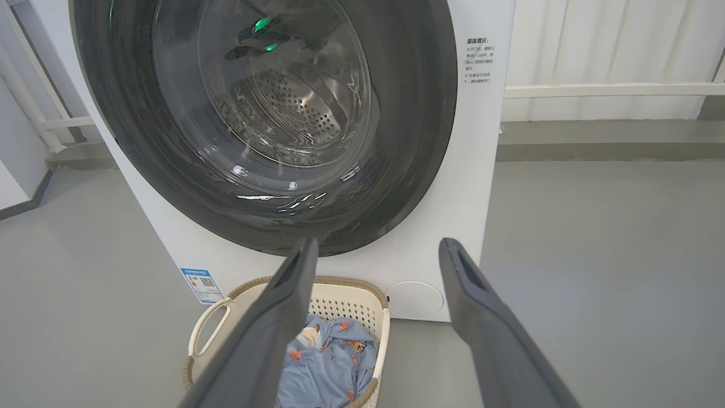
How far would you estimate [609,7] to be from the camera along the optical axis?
3.064 ft

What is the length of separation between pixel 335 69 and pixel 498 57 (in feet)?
0.625

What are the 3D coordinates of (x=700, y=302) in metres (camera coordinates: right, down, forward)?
(0.646, 0.188, 0.557)

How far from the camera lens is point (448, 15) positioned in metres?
0.276

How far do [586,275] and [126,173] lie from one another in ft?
2.933

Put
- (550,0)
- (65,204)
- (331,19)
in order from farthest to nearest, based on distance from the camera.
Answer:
(65,204) > (550,0) > (331,19)

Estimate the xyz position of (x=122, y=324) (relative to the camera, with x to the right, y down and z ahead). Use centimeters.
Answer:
(-51.9, 26.1, 66.7)

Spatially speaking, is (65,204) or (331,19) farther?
(65,204)

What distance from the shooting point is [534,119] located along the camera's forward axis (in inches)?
48.09

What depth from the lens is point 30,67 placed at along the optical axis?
1.258m

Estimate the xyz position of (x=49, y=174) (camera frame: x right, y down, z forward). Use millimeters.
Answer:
(-1415, -135, 1368)

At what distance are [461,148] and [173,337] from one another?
65.4cm

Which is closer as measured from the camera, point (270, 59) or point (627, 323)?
point (270, 59)

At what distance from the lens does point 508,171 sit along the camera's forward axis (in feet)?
3.433

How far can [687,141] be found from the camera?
95.4 centimetres

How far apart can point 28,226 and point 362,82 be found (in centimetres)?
137.2

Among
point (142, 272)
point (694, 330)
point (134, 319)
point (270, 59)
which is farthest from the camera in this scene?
point (142, 272)

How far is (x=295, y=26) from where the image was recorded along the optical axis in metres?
0.367

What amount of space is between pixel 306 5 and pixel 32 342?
88.6 cm

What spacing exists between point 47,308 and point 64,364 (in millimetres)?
218

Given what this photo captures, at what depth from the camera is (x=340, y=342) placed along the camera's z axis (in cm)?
52.1

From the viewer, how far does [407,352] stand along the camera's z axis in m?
0.548

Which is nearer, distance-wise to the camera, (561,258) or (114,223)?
(561,258)
